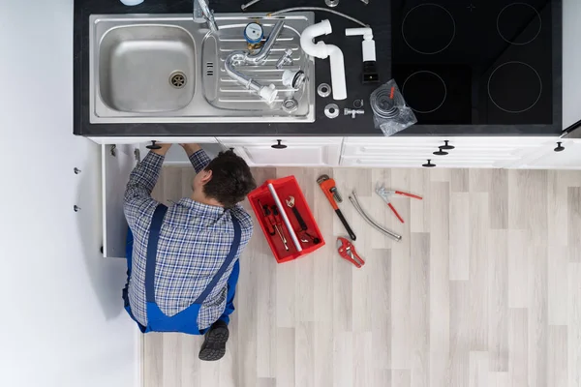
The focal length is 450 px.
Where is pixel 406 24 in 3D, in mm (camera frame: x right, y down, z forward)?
(455, -665, 1752)

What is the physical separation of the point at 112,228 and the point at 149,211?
1.22 ft

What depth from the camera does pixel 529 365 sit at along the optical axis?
8.19 feet

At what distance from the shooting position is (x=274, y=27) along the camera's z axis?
1566mm

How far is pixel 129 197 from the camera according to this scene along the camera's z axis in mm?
1810

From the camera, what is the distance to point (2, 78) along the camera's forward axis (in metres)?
1.37

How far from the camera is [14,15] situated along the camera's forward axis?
1.40 m

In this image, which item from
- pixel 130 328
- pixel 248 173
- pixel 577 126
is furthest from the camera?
pixel 130 328

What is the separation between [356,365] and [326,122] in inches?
60.9

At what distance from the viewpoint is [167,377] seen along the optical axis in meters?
2.54

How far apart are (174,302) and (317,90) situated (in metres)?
1.05

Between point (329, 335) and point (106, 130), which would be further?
point (329, 335)

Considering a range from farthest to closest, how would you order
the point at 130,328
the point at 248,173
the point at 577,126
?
the point at 130,328, the point at 248,173, the point at 577,126

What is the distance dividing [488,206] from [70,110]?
216cm

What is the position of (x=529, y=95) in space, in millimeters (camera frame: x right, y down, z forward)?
(897, -369, 1673)

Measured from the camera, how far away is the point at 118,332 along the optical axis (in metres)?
2.23

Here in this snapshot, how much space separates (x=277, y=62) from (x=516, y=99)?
2.99 ft

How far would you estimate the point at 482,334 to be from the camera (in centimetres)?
250

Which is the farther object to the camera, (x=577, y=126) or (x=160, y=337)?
(x=160, y=337)

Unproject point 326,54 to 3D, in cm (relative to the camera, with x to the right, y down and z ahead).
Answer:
(12, -48, 152)

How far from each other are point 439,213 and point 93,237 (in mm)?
1796

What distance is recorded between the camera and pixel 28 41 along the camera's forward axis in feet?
4.86

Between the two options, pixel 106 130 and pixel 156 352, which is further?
pixel 156 352
